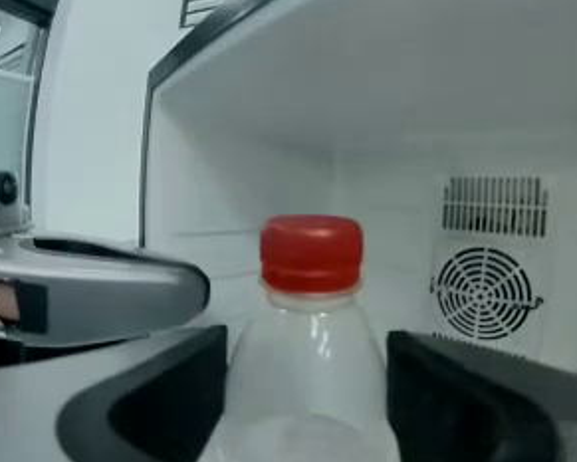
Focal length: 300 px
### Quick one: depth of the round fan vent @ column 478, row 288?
about 22.4 centimeters

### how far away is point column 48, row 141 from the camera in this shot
about 192.3 centimeters

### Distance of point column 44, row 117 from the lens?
about 191.2 centimeters

